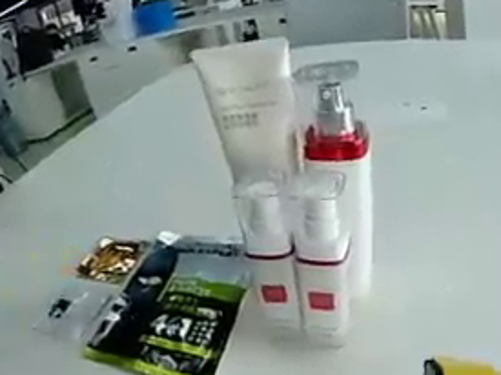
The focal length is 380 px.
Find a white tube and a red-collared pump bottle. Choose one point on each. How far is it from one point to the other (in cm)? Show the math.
White tube: at (246, 79), depth ≈ 21.9 cm
Red-collared pump bottle: at (336, 133), depth ≈ 20.6 cm
Offset in the image plane ≈ 6.0 cm
Depth offset = 21.9 − 20.6 = 1.3 cm
Total distance = √(offset in the image plane² + depth offset²) = √(6.0² + 1.3²) = 6.1 cm
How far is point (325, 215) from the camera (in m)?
0.183
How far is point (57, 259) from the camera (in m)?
0.417
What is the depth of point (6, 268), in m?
0.428
